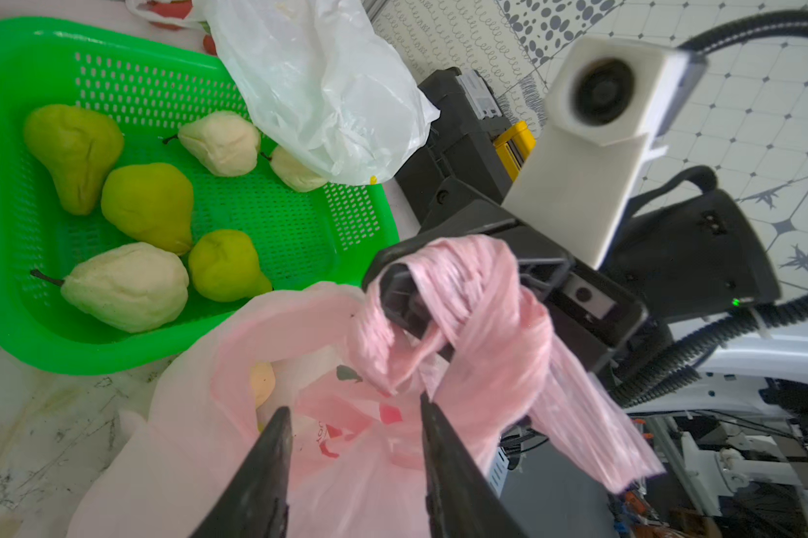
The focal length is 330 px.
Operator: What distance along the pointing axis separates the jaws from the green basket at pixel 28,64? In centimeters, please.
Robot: about 22.4 cm
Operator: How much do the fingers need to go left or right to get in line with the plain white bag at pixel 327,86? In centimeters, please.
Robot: left 3.7 cm
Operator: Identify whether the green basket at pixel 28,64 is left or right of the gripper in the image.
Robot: left
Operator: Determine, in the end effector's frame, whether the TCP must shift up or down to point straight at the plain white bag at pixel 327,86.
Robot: up
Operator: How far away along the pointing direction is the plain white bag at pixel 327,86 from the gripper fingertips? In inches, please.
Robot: about 14.4 in
